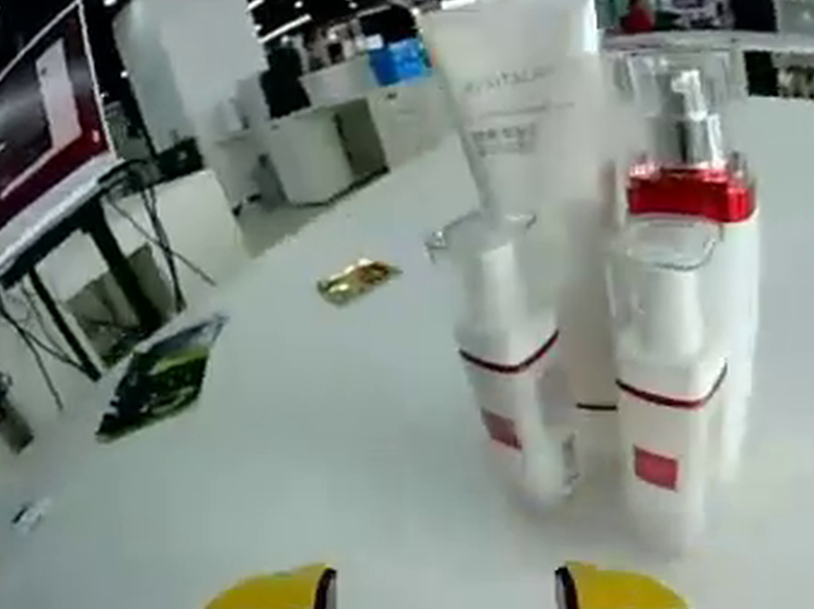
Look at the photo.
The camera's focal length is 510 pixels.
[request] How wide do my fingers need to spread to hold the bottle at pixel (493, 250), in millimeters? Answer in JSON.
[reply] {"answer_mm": 31}
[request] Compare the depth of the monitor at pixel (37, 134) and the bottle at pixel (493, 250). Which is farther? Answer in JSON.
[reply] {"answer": "monitor"}
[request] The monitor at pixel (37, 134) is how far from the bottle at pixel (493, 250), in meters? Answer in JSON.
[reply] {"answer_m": 0.729}
